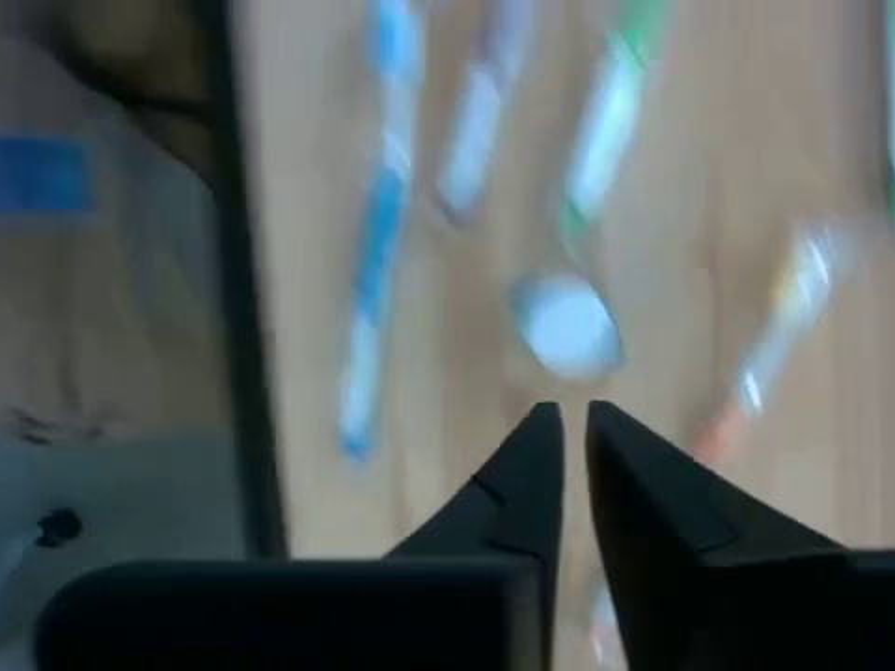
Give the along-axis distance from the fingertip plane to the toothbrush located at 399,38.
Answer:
approx. 17.7 cm
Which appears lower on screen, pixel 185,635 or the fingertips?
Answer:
pixel 185,635
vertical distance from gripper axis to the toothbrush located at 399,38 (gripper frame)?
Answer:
8.0 cm up
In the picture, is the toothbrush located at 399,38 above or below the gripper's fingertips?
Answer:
above
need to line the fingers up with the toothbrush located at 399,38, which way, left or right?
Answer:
left
